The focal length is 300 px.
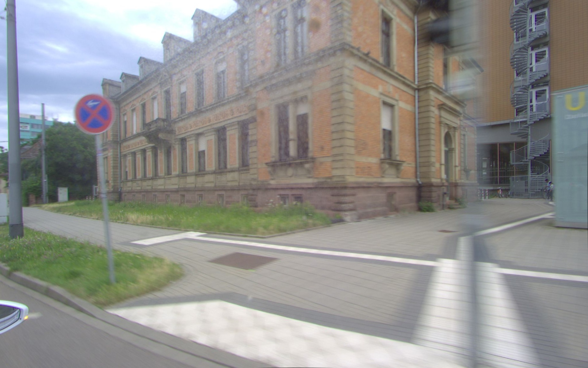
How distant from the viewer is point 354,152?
39.3 ft

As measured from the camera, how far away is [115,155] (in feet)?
106

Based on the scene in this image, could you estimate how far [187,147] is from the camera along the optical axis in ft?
72.8

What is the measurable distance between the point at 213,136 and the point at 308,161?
9472 millimetres

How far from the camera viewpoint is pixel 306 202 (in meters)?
12.0

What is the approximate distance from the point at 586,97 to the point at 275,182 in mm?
11257

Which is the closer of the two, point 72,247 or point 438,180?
point 72,247

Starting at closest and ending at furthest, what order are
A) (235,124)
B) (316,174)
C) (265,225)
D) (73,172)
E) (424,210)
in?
1. (265,225)
2. (316,174)
3. (424,210)
4. (235,124)
5. (73,172)

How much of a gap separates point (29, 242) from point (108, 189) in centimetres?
2992

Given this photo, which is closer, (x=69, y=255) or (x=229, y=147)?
(x=69, y=255)

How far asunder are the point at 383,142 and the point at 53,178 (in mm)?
46459

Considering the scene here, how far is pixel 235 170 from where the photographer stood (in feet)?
58.6

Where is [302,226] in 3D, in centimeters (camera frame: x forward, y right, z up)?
(984, 26, -115)

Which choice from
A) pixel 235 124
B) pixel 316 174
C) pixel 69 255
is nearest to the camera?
pixel 69 255

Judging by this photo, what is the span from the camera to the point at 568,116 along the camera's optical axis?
9.33 metres

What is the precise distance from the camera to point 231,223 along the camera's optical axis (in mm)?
9927

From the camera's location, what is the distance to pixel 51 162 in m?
40.3

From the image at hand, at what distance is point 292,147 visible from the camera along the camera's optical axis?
13.7 meters

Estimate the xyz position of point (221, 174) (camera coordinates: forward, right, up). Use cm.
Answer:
(1917, -464, 91)

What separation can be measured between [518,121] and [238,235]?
109 feet

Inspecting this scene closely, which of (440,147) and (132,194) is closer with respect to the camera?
(440,147)

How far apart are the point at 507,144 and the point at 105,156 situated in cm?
4775

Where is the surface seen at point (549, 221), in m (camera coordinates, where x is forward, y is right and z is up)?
(11.47, 9.74, -1.16)
